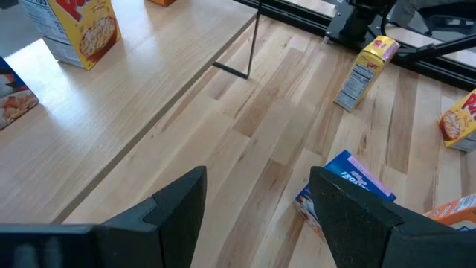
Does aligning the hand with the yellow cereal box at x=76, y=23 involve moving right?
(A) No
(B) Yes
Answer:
A
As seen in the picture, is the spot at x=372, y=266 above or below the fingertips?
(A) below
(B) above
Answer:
A
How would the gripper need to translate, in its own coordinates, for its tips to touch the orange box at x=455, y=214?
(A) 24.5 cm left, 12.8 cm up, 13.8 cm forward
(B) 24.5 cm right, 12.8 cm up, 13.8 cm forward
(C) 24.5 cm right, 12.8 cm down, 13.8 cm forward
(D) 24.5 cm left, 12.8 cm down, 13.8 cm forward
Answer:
C
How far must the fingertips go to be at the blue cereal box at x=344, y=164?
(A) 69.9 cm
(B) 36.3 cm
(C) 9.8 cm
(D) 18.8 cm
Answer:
D
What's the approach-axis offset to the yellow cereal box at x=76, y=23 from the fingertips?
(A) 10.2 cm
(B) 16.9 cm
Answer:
B
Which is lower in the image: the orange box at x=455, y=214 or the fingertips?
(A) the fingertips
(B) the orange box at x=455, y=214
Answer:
B
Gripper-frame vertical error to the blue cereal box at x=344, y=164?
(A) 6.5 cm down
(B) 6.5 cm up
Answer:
A
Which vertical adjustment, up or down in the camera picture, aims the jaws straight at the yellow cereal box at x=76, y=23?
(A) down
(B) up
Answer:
B
